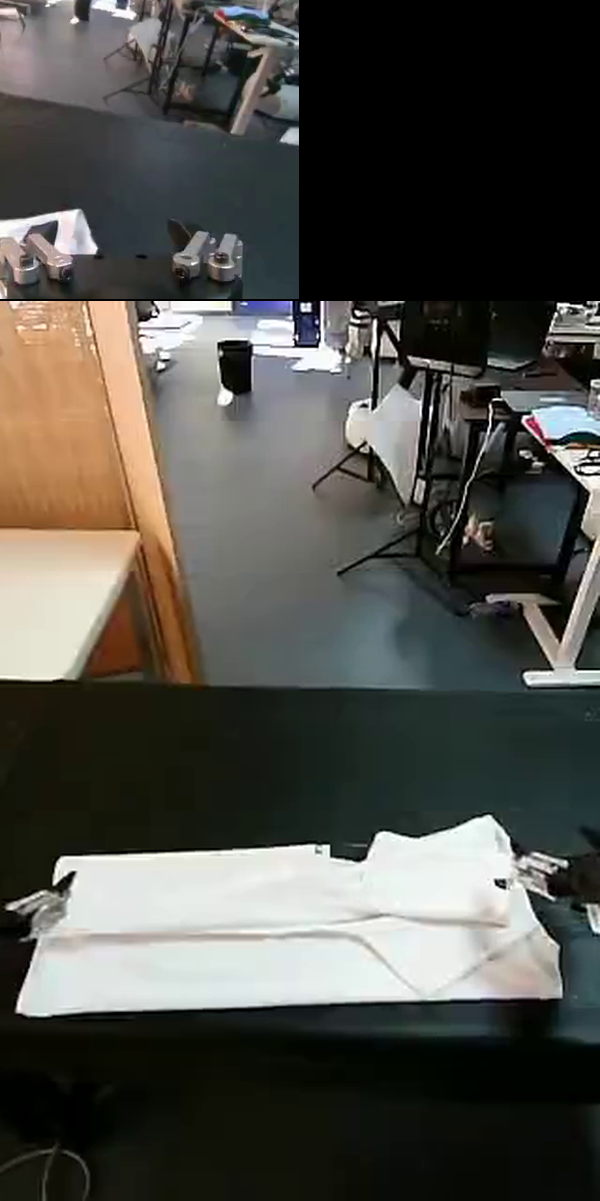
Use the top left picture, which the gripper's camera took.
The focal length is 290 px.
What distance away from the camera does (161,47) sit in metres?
2.40

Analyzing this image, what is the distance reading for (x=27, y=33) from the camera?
3811 millimetres

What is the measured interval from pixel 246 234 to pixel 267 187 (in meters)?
0.12

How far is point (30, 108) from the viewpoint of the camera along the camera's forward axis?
52.5 centimetres

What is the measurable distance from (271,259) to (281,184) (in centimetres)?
15.9

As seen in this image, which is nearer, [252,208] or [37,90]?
[252,208]

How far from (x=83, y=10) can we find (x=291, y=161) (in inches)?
194.47

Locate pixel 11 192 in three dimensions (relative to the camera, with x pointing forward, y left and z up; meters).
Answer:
(0.344, 0.173, -0.054)

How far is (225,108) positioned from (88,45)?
6.636 ft

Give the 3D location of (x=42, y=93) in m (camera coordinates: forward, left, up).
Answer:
(2.445, 0.928, 0.486)

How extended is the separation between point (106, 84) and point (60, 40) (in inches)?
58.71

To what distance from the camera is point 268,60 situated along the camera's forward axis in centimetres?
151.3

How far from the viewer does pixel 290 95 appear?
254.6cm

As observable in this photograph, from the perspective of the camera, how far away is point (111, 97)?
2600 millimetres

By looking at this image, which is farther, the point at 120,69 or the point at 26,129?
the point at 120,69

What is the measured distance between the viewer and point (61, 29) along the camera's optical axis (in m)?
4.23

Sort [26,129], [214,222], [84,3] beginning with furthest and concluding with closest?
[84,3], [26,129], [214,222]

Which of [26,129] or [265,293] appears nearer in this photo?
[265,293]

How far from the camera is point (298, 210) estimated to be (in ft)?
1.44

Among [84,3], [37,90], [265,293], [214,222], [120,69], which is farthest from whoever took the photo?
[84,3]

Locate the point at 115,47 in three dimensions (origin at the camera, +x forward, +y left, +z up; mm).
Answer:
(3891, 461, 1344)

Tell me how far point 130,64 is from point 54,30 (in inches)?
59.78

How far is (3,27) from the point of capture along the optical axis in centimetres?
384.1
